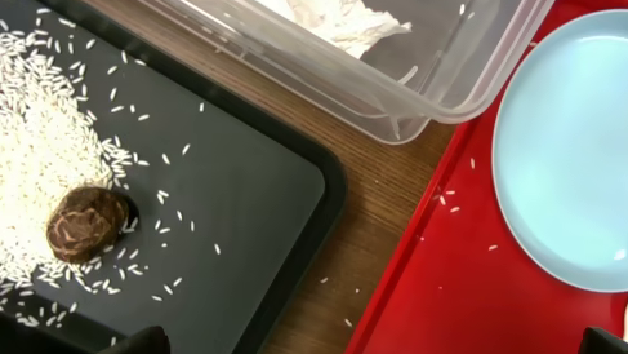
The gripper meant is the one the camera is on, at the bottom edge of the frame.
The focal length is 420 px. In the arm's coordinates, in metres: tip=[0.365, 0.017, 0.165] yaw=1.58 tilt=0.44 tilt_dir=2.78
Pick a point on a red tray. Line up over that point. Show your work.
Red tray: pixel (480, 344)
Going straight down, the gripper lands at: (330, 241)
Offset right in the image ≈ 0.103 m
Offset up in the image ≈ -0.074 m
Image right, in the arm's axes = (cos(yaw), sin(yaw)) = (cos(1.58), sin(1.58)) = (-0.009, 1.000)
Image up, in the arm's axes = (-sin(yaw), cos(yaw)) = (-1.000, -0.009)
Move = offset right · image right + offset up · image up = 0.103 · (-0.009, 1.000) + (-0.074) · (-1.000, -0.009) = (0.073, 0.104) m
Goal = tip + move = (0.365, 0.017) + (0.073, 0.104) = (0.438, 0.121) m
Length of the move = √(0.073² + 0.104²) = 0.127 m
Lined up before the move (within 0.02 m)? 0.127 ≥ 0.02, so no
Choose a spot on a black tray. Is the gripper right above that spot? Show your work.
Black tray: pixel (241, 193)
Going straight down, the gripper lands at: (330, 241)
Offset right in the image ≈ -0.054 m
Offset up in the image ≈ 0.030 m
Image right, in the arm's axes = (cos(yaw), sin(yaw)) = (cos(1.58), sin(1.58)) = (-0.009, 1.000)
Image up, in the arm's axes = (-sin(yaw), cos(yaw)) = (-1.000, -0.009)
Move = offset right · image right + offset up · image up = -0.054 · (-0.009, 1.000) + 0.030 · (-1.000, -0.009) = (-0.030, -0.054) m
Goal = tip + move = (0.365, 0.017) + (-0.030, -0.054) = (0.335, -0.037) m
Length of the move = √((-0.030)² + (-0.054)²) = 0.062 m
Lined up (within 0.02 m)? 0.062 ≥ 0.02, so no
